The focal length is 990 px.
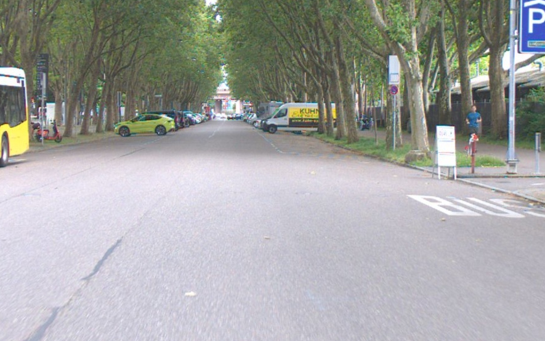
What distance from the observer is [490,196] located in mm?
20893

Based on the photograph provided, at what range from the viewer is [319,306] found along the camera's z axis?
8.13 m

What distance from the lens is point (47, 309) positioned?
7.93m

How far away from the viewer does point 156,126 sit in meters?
75.6

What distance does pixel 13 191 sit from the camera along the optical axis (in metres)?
21.2

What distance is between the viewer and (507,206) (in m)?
18.2

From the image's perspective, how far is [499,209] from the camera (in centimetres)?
1758
